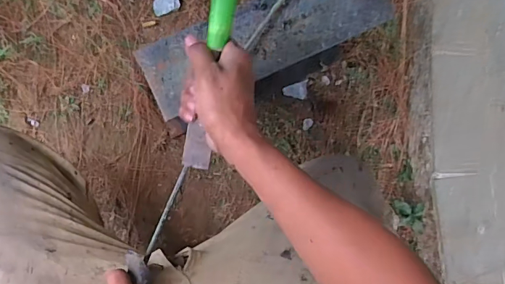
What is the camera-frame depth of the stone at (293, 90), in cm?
74.2
